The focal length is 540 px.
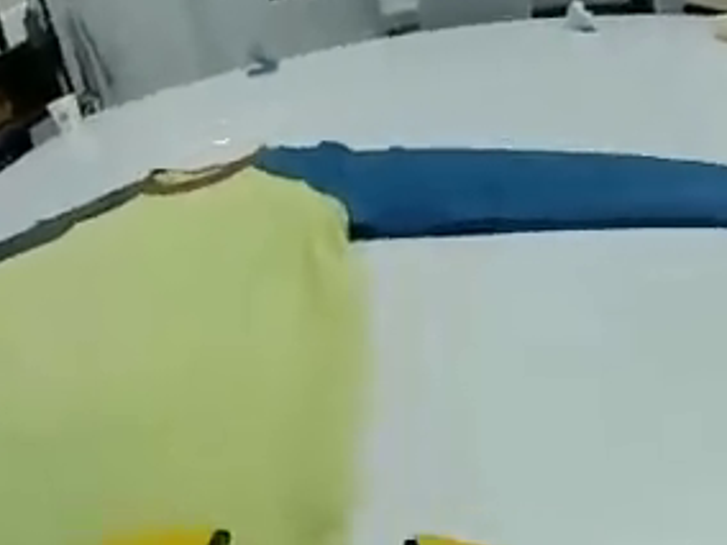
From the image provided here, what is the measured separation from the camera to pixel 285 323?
260 mm

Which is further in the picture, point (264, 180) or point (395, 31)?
point (395, 31)

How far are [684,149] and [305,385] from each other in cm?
33.5

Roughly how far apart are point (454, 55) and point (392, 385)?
704 mm

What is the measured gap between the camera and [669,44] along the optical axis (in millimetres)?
684

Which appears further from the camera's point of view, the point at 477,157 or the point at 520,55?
the point at 520,55

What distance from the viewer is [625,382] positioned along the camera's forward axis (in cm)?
19.0

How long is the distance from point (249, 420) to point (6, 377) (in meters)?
0.172

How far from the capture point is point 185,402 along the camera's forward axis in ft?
0.733

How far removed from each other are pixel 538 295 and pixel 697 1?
1207mm

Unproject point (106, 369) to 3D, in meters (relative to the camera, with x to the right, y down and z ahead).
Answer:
(-0.132, 0.050, 0.254)

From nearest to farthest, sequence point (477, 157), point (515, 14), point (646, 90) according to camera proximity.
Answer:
point (477, 157), point (646, 90), point (515, 14)

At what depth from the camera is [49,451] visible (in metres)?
0.206

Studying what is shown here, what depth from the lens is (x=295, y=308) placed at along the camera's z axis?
269mm

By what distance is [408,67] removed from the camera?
75.7 centimetres

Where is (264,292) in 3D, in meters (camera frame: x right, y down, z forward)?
(-0.053, 0.011, 0.287)

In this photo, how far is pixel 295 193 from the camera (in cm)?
39.5

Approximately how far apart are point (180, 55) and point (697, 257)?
8.995 feet

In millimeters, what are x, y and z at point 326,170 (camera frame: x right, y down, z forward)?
(-29, -82, 426)

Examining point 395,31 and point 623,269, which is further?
point 395,31

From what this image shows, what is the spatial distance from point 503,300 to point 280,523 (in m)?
0.144

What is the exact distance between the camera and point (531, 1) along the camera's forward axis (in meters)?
1.639

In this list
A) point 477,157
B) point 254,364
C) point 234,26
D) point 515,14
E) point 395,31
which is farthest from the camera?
point 234,26
